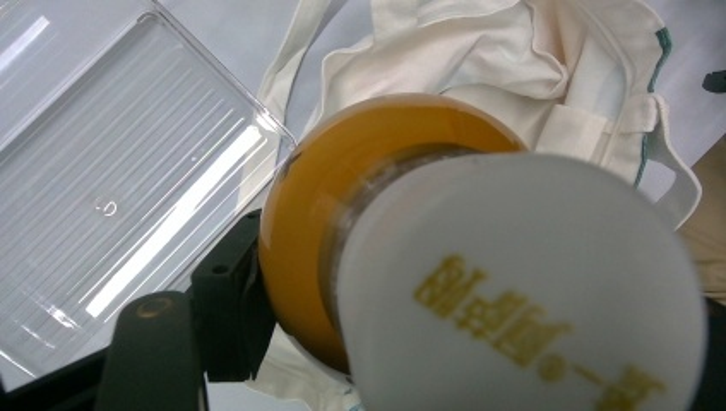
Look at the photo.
Locate a white cap with one point. (533,291)
